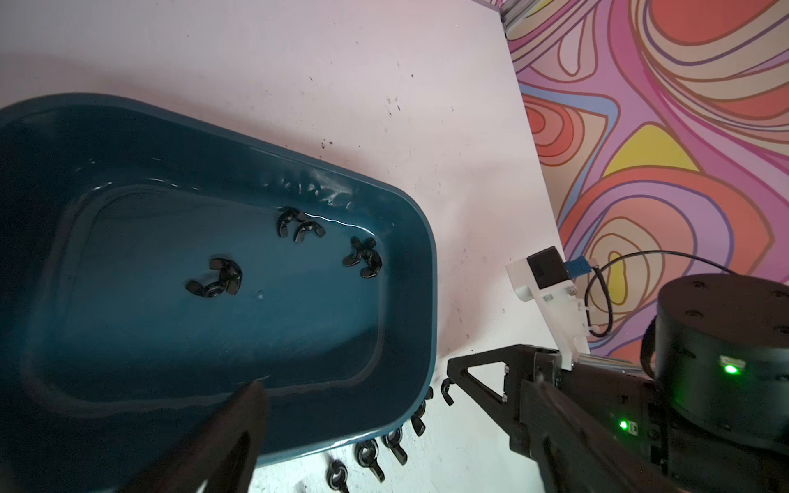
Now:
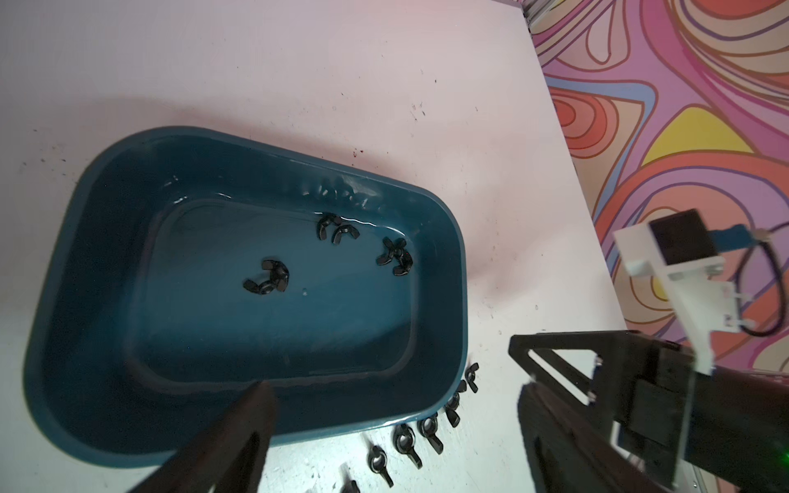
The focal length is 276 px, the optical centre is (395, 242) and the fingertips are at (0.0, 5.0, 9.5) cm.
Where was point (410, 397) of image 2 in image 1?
[377, 407]
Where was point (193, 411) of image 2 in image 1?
[112, 437]
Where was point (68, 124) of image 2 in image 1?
out of view
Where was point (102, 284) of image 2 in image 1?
out of view
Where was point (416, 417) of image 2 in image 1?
[385, 429]
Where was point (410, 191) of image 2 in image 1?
[382, 189]
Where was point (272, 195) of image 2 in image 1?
[224, 184]
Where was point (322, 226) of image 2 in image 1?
[283, 222]
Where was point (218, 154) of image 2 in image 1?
[154, 132]
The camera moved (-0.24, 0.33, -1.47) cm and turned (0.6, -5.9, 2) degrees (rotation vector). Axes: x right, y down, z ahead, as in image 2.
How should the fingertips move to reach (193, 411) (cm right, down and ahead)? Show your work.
Match in image 1: (112, 437)
Lens distortion: small
Without the rotation = (112, 437) rotated by (-0.6, 5.9, -2) degrees = (169, 432)
Shift in x = 169 − 193 = -24 px
Pixels from centre = 169 − 395 = -226 px
Depth = (focal length × move right − pixels from centre × move ahead) ÷ shift = (276 × (-0.24) − (-226) × (-1.47)) ÷ (-24) = (-66.24 − 332.22) ÷ (-24) = -398.46 ÷ (-24) = 16.6 cm
Right of the camera ≈ -12.2 cm
Down from the camera ≈ 9.5 cm
From the fingertips = (right, down, depth) − fingertips = (-12.2, 9.5, 16.6) − (0.0, 5.0, 9.5) = (-12.2, 4.5, 7.1) cm
Is that point where the fingertips would close? no
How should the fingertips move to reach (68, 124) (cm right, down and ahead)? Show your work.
Match in image 1: out of view, so can't triangulate
Depth ≈ 18.5 cm
Right of the camera ≈ -22.0 cm
Down from the camera ≈ -7.5 cm
From the fingertips = (right, down, depth) − fingertips = (-22.0, -7.5, 18.5) − (0.0, 5.0, 9.5) = (-22.0, -12.5, 9.0) cm
Is that point where the fingertips would close? no
